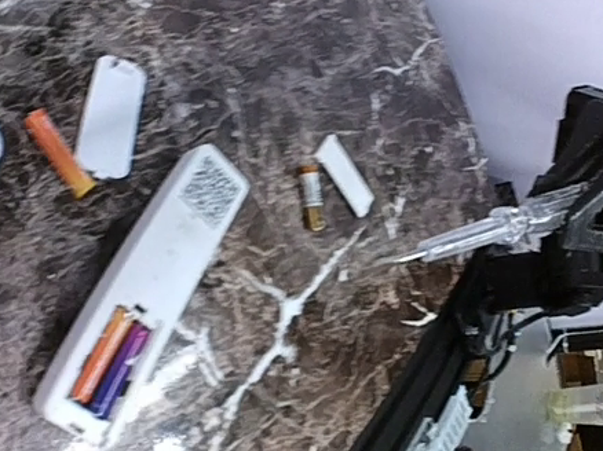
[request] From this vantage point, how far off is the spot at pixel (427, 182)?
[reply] Approximately 0.444 meters.
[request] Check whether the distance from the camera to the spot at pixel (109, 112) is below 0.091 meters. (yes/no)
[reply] No.
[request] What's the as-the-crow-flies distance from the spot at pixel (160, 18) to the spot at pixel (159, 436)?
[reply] Approximately 0.221 meters.
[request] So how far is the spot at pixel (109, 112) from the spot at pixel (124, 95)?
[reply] Approximately 0.013 meters.
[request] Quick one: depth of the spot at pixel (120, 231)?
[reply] Approximately 0.210 meters.
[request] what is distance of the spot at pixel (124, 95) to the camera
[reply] Approximately 0.217 meters.
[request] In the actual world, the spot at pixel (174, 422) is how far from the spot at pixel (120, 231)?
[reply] Approximately 0.096 meters.
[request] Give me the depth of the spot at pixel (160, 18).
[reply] Approximately 0.243 meters.
